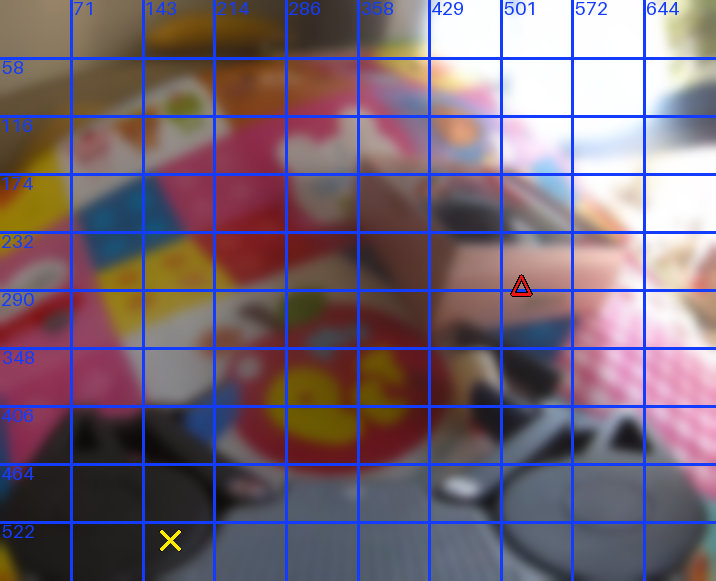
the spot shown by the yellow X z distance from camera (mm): 42
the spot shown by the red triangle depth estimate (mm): 229
